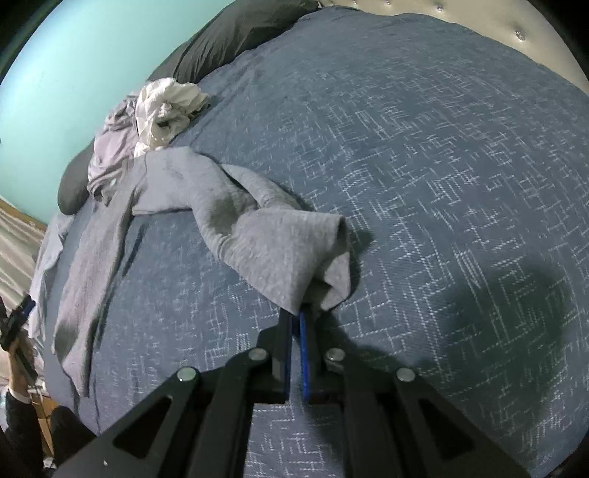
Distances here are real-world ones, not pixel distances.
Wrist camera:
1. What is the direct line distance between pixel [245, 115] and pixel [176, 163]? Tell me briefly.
The estimated distance from pixel [176, 163] to pixel [245, 115] is 13.3 centimetres.
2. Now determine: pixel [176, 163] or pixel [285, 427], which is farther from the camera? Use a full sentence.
Comparing pixel [285, 427] and pixel [176, 163], the more distant object is pixel [176, 163].
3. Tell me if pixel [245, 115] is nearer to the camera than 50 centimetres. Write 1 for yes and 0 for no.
1
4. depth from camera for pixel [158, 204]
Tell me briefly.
The photo places pixel [158, 204] at a depth of 29.0 centimetres.
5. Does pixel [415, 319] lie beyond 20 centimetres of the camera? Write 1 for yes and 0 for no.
0
